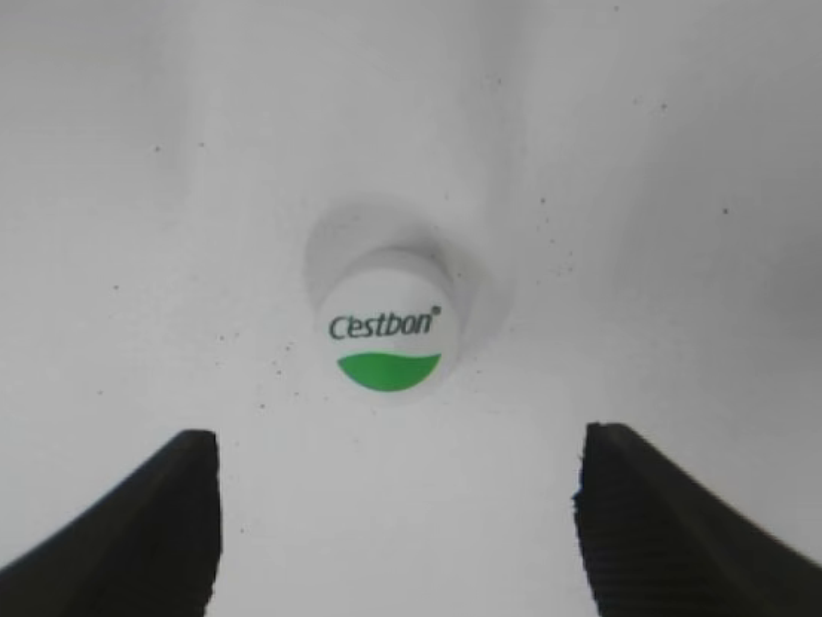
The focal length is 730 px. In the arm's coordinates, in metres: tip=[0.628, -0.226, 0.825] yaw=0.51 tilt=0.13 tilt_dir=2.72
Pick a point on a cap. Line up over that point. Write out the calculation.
Cap: pixel (387, 332)
Going straight down, the gripper lands at: (410, 409)
Offset right in the picture ~ -0.004 m
Offset up in the picture ~ 0.020 m
Picture right, in the arm's axes = (cos(yaw), sin(yaw)) = (cos(0.51), sin(0.51)) = (0.873, 0.488)
Picture up, in the arm's axes = (-sin(yaw), cos(yaw)) = (-0.488, 0.873)
Move = offset right * picture right + offset up * picture up = -0.004 * (0.873, 0.488) + 0.020 * (-0.488, 0.873) = (-0.013, 0.016) m
Goal = tip + move = (0.628, -0.226) + (-0.013, 0.016) = (0.615, -0.210) m
Length of the move = sqrt((-0.013)**2 + 0.016**2) = 0.021 m
Already lined up (within 0.02 m)? 0.021 >= 0.02, so no
